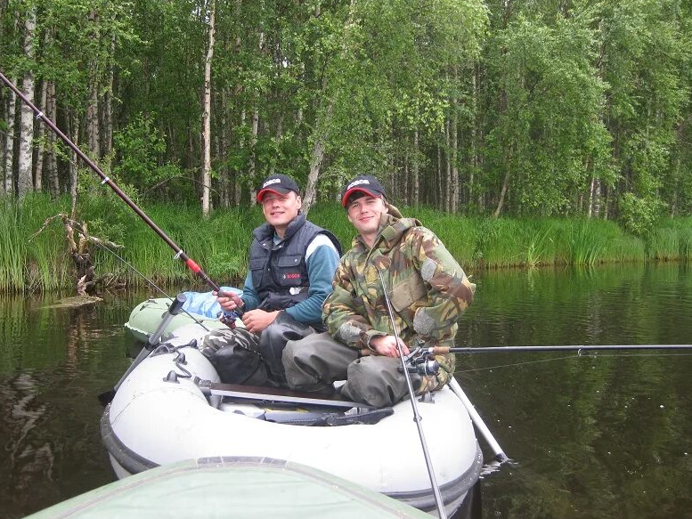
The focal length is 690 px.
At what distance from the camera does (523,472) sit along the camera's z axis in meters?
3.81

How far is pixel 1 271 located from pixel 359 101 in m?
6.32

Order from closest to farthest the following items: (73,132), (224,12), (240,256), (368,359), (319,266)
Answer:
(368,359) → (319,266) → (240,256) → (224,12) → (73,132)

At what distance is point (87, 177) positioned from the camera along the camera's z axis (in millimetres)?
9709

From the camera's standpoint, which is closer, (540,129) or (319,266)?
(319,266)

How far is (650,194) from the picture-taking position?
63.0 ft

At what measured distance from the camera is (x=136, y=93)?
16464 millimetres

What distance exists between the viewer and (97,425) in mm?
4365

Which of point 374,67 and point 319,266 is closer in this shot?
point 319,266

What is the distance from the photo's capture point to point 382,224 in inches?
138

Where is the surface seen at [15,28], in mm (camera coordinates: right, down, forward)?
(-5422, -3785, 11035)

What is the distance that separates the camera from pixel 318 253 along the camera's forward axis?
3.95 metres

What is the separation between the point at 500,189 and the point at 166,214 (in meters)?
11.1

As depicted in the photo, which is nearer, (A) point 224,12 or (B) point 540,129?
(A) point 224,12

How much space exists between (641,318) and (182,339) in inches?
245

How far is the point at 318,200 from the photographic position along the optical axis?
15.6 meters

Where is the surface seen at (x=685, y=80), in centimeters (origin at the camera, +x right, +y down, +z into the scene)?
(1018, -538, 2081)

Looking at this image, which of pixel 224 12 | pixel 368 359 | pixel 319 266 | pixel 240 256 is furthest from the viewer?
pixel 224 12

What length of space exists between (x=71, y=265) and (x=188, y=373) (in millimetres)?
6826

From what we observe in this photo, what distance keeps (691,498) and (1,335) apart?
19.9 ft

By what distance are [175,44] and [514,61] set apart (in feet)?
26.5

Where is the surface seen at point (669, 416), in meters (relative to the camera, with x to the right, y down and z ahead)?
(2.22, 1.08, 4.81)

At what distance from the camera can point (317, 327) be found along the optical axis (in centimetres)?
403
